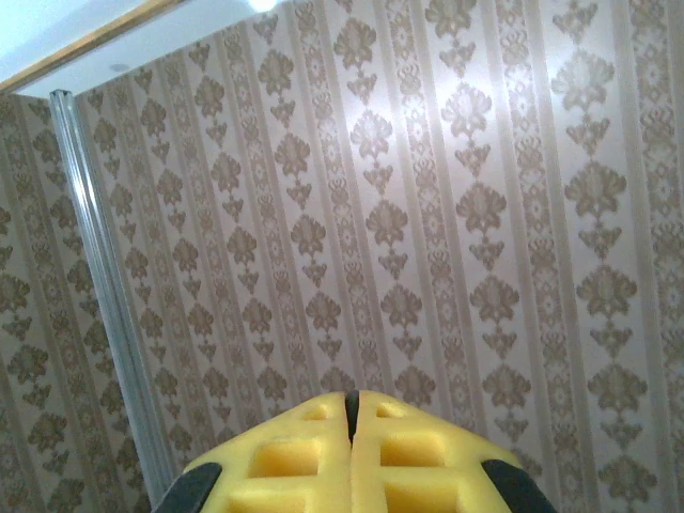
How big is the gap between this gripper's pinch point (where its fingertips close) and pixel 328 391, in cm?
68.7

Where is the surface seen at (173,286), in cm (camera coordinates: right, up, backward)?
(-35.2, -6.3, -85.3)

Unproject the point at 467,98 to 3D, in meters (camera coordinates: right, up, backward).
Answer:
(0.167, 0.215, -0.567)

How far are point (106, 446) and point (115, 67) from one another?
9.835 ft

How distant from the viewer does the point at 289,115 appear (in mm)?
679

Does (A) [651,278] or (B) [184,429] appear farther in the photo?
(B) [184,429]

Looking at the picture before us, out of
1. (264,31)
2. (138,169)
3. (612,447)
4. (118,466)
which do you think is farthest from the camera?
(118,466)

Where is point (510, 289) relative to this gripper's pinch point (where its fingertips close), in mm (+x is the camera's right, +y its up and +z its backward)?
(233, -11, -497)

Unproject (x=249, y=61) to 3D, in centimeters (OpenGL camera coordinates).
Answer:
(-15.9, 32.3, -68.8)

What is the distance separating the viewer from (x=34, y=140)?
808 mm

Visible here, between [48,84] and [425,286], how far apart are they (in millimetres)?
3725

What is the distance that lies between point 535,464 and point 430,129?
0.520 m

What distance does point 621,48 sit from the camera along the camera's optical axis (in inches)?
19.20

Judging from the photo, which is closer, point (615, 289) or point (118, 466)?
point (615, 289)

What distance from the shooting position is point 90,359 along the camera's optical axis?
2.821ft

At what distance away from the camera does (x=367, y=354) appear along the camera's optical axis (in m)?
0.703

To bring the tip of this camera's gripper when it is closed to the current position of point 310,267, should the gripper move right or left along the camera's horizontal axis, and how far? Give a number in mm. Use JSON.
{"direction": "left", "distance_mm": 60}

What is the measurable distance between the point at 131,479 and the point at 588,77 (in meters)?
1.123

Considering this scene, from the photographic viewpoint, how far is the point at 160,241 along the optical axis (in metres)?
0.842

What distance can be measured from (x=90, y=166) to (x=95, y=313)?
1.026 ft

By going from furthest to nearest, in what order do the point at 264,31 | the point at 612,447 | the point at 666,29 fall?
the point at 264,31 > the point at 612,447 > the point at 666,29

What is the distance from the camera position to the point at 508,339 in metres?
0.603

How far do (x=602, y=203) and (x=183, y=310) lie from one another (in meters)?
0.758

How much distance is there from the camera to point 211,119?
0.740 metres

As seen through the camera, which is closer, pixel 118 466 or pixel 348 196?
pixel 348 196

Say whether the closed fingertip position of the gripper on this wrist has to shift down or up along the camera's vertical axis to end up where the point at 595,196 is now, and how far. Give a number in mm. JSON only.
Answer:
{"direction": "up", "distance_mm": 112}

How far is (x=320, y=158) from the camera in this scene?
672 mm
